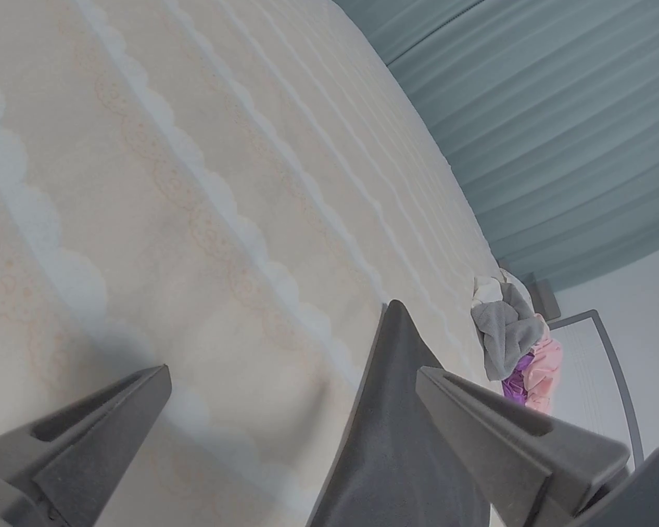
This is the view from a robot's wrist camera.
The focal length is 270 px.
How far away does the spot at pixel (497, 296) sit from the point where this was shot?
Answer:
20.4 in
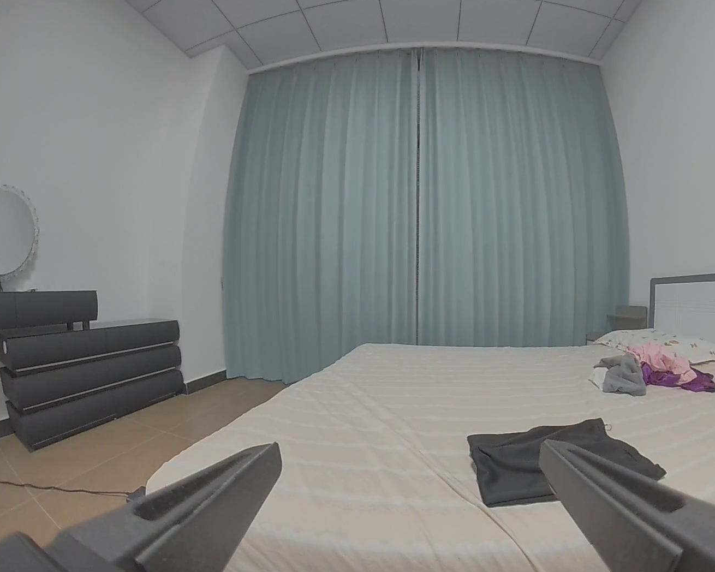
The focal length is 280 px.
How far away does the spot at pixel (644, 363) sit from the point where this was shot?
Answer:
24.5 in
